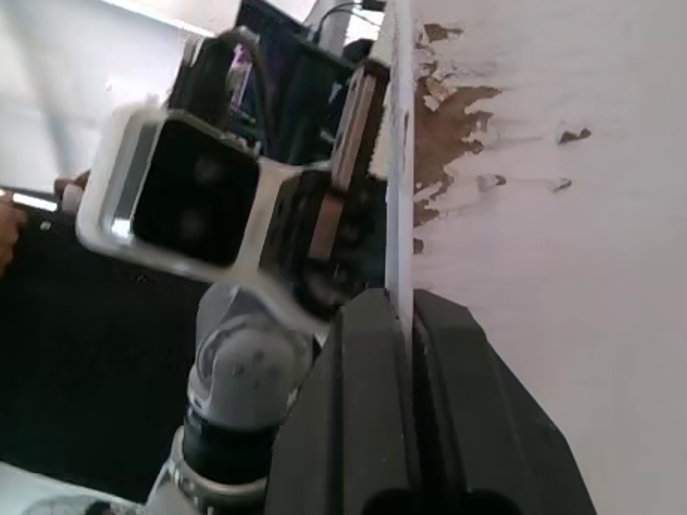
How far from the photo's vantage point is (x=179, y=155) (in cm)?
17.5

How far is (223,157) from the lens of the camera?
0.602 ft

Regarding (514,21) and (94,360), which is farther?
(94,360)

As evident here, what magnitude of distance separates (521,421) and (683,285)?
0.077 meters

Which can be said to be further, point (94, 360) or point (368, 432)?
point (94, 360)

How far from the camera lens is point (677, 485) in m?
0.116

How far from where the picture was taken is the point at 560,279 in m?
0.123

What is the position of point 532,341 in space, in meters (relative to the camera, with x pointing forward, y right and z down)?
(0.120, 0.038, 0.017)

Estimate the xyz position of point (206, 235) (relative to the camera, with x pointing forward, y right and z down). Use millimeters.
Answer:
(188, -44, -7)

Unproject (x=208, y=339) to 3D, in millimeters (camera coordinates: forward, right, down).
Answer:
(291, -66, 41)

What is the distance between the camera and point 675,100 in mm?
133

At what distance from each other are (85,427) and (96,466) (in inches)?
2.45

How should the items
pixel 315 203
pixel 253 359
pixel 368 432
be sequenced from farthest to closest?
pixel 253 359
pixel 315 203
pixel 368 432

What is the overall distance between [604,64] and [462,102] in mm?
35

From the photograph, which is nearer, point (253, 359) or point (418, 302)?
point (418, 302)

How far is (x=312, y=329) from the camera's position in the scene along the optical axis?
0.667 feet

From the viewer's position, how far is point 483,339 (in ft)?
0.252

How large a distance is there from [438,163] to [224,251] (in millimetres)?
92

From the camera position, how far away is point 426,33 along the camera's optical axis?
0.132 metres

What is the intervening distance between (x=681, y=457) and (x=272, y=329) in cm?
19.6

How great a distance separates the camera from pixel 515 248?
124 millimetres

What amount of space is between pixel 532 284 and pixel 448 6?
0.215ft

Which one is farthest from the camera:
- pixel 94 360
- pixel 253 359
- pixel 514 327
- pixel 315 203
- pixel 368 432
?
pixel 94 360
